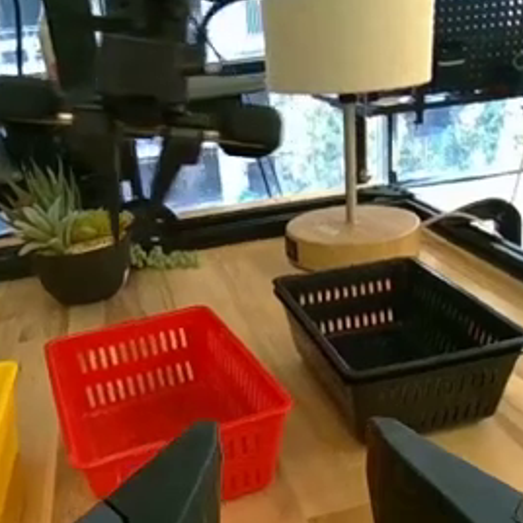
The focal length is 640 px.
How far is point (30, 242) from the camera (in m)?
0.600
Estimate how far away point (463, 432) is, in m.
0.385
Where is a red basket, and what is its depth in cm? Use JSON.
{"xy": [157, 373], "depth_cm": 44.4}
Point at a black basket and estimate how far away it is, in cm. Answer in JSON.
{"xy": [381, 371], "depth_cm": 35.3}
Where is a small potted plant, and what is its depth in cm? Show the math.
Pixel: (79, 256)
Opposite edges: (9, 198), (125, 280)
Apparent size = sqrt((125 - 9)**2 + (280 - 198)**2) = 142 px
Actual size ~ 14.0 cm
Distance from the camera = focal length * actual size / apparent size = 640 * 14.0 / 142 = 63.1 cm
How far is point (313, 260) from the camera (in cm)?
64.2
